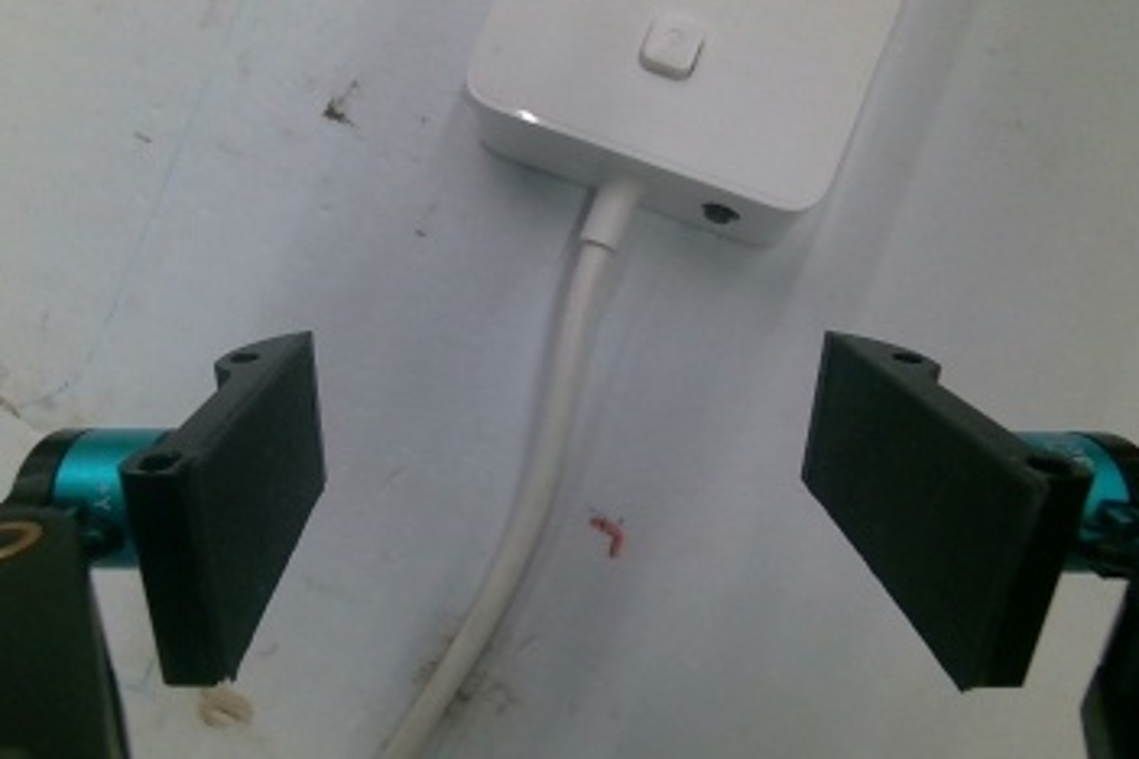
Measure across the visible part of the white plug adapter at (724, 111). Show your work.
True size ≈ 8.3 cm
Endpoints: (481, 111), (858, 111)
Size in the image = 858 - 481 = 377 px
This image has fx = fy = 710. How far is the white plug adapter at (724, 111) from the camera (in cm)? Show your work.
Depth = focal length × true size / size in the image = 710 × 8.3 / 377 = 15.6 cm
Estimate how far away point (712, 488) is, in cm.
17.7
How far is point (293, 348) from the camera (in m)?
0.101
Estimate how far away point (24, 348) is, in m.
0.200
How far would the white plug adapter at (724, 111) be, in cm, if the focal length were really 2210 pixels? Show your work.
Depth = focal length × true size / size in the image = 2210 × 8.3 / 377 = 48.7 cm
